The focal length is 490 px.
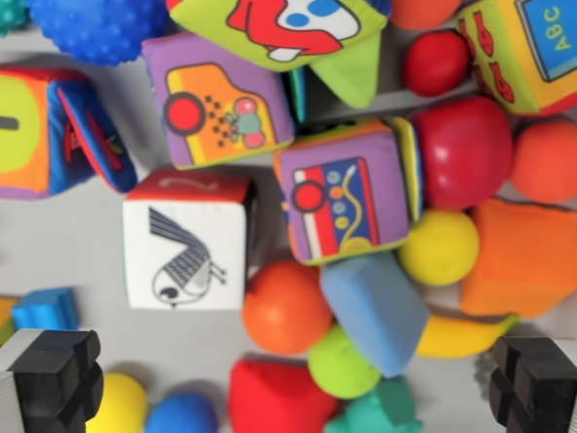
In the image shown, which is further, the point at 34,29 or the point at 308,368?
the point at 308,368

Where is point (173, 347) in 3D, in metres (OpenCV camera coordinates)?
(-0.101, 0.115, 0.438)

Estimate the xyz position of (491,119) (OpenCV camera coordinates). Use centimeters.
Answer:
(13.5, -6.4, 32.6)

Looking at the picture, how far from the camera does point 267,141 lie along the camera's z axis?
1.000 ft

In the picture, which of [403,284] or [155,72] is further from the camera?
[403,284]

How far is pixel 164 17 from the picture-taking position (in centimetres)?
31.8

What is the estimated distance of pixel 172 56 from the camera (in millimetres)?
290

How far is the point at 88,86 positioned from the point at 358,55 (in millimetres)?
198

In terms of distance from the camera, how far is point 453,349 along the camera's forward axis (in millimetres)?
410

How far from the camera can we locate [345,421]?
41.9cm

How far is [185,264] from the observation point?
334 millimetres

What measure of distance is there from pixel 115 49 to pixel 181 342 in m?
0.247

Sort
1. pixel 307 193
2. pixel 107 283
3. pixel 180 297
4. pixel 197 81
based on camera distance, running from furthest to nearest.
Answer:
1. pixel 107 283
2. pixel 180 297
3. pixel 307 193
4. pixel 197 81

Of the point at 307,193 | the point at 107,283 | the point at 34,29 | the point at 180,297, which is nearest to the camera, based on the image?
the point at 307,193

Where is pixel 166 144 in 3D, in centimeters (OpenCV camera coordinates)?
(-9.4, -5.6, 38.7)

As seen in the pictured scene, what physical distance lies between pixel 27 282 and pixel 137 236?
6.14 inches

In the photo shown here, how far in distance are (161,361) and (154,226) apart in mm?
170

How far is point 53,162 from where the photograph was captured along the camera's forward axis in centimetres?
32.7

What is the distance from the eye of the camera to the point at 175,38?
0.952 ft

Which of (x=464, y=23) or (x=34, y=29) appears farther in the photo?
(x=34, y=29)

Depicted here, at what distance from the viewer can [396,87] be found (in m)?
0.372

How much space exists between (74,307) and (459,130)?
337mm

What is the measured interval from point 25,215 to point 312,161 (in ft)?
0.801
